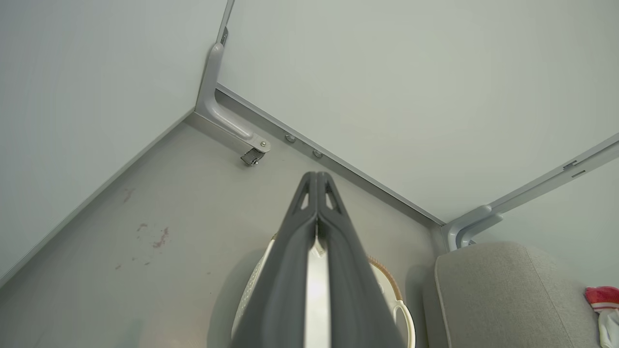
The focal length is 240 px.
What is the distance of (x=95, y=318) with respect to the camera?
1.110 feet

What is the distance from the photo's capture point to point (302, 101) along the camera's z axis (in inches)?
25.70

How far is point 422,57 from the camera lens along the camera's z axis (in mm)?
527

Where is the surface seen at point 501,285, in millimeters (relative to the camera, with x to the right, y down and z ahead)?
(400, 250, 478)

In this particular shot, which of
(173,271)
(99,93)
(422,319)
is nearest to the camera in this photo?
(99,93)

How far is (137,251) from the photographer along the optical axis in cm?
41.6

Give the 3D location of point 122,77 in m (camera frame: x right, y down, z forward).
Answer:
(-0.233, -0.111, 0.283)

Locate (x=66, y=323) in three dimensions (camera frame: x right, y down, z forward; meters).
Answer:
(-0.357, 0.229, 0.318)

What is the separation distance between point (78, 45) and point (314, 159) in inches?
26.01

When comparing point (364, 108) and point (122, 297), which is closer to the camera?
point (122, 297)

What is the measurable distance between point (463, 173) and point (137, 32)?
821mm

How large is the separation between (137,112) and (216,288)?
1.115ft

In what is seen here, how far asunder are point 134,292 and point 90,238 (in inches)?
4.80

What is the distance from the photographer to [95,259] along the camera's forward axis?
1.241ft

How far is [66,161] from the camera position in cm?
26.8

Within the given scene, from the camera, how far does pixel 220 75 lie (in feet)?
2.123

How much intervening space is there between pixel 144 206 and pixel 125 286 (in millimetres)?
150

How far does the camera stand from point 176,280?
421mm

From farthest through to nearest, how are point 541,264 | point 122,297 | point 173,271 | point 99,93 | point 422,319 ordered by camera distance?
1. point 422,319
2. point 541,264
3. point 173,271
4. point 122,297
5. point 99,93

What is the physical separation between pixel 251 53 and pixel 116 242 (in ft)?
1.641

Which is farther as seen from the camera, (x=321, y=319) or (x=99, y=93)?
(x=321, y=319)

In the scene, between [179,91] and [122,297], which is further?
[179,91]

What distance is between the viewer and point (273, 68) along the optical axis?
60.6cm
